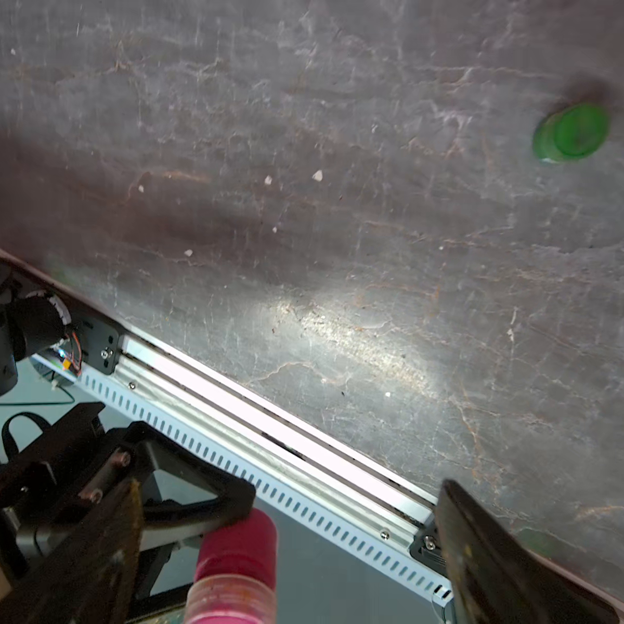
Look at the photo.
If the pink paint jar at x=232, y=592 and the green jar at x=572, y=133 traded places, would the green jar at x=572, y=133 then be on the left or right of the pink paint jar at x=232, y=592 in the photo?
left
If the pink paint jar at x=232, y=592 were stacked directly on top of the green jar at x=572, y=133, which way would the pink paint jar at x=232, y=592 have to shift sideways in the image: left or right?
right
